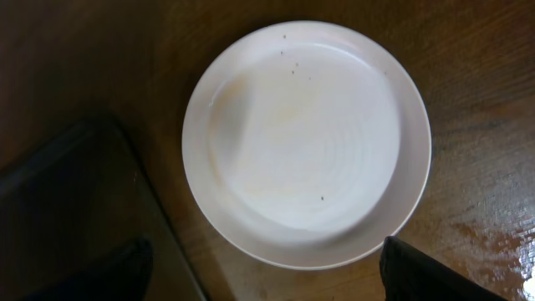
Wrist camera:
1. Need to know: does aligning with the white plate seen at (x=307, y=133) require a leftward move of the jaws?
no
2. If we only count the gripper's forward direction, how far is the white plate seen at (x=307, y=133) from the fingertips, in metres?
0.143 m
